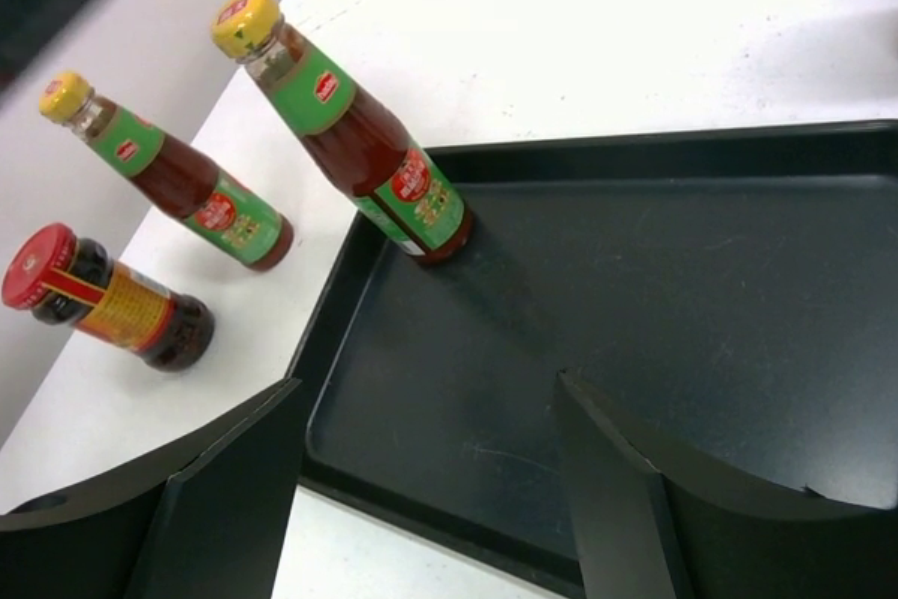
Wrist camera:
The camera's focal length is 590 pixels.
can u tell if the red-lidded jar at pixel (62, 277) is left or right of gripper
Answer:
left
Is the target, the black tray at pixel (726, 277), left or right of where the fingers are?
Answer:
right
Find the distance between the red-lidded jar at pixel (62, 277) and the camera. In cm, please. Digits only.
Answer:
39.0
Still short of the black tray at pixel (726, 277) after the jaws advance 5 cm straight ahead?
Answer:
yes
